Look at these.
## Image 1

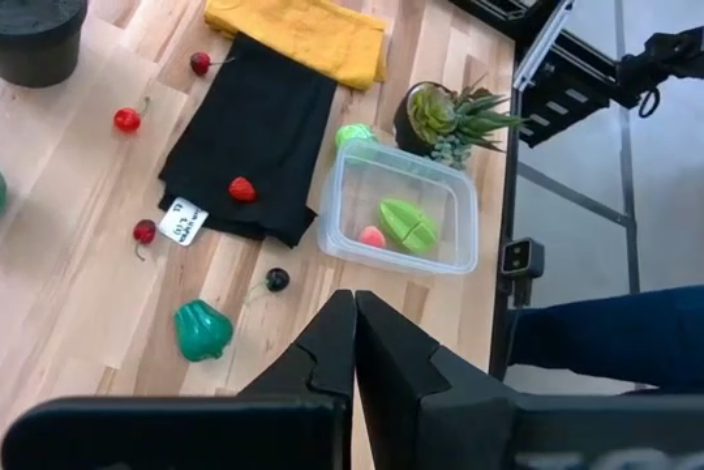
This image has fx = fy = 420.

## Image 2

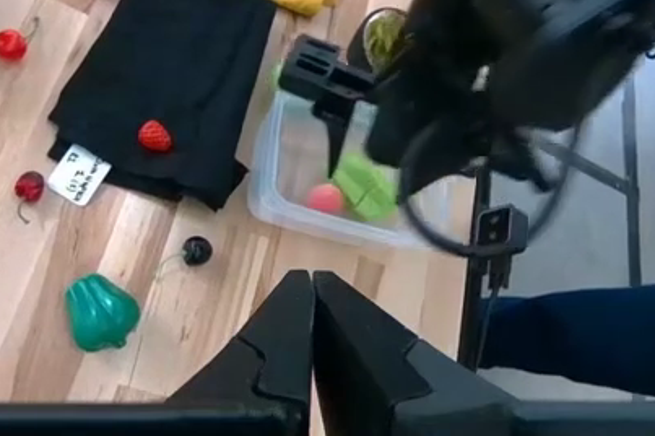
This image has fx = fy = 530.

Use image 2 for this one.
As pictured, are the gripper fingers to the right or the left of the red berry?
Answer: right
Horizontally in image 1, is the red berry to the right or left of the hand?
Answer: left
